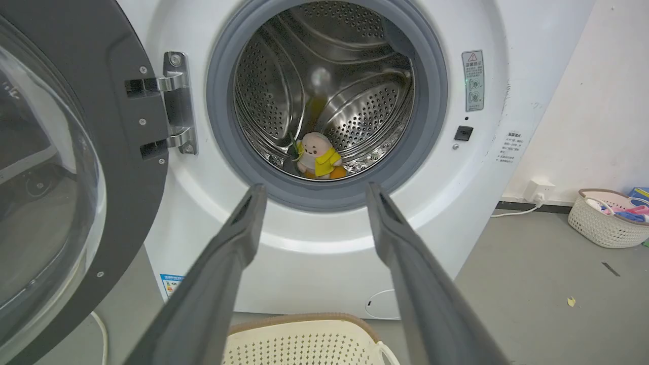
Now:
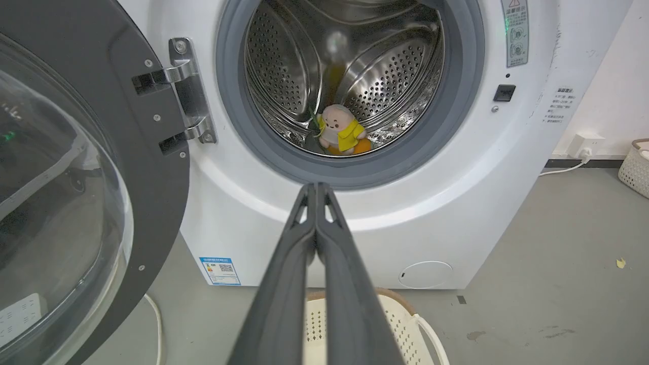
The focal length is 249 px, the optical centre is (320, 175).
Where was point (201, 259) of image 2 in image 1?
[161, 276]
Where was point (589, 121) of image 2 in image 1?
[542, 170]
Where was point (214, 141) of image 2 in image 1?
[194, 152]
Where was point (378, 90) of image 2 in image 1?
[355, 124]
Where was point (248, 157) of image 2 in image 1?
[226, 171]
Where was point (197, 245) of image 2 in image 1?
[160, 260]
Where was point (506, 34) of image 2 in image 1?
[465, 83]
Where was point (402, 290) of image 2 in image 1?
[369, 319]
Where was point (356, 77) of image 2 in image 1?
[336, 110]
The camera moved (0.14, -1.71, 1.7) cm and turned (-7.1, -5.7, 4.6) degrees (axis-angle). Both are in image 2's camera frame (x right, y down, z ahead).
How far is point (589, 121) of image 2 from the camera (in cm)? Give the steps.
In image 1: (542, 170)
Lens distortion: too large to triangulate
Estimated depth ≈ 86.9 cm
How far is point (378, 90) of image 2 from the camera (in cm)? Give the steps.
In image 1: (355, 124)
Lens distortion: small
Corrected for the turn = (355, 124) rotated by (7.1, 5.7, -4.6) degrees = (377, 86)
Disparity in y = 86 - 90 = -4 px, too small to triangulate
Estimated depth ≈ 56.2 cm
